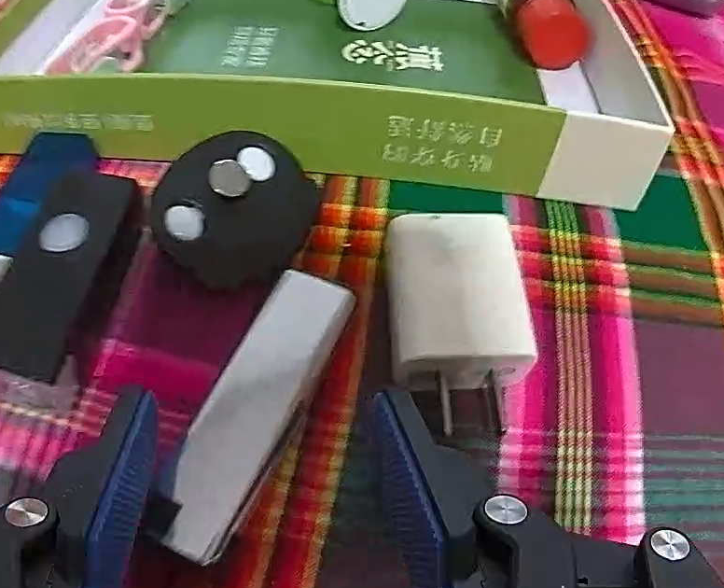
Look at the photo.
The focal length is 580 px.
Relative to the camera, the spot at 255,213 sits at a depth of 5.8 inches.
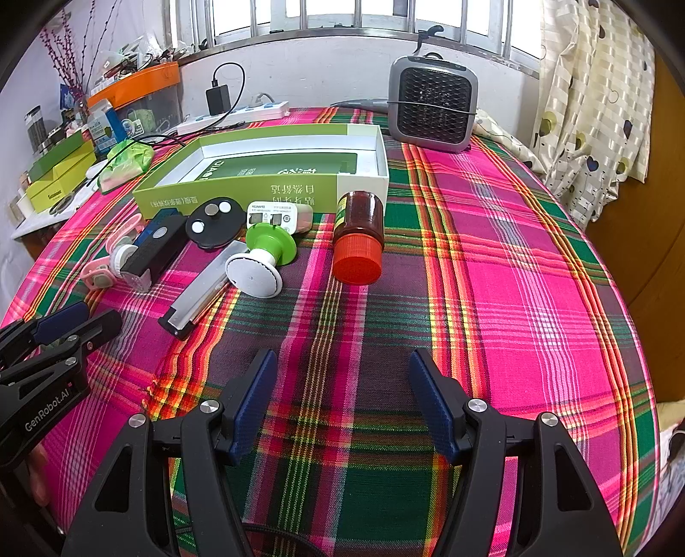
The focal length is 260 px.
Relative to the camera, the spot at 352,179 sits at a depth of 6.9 inches.
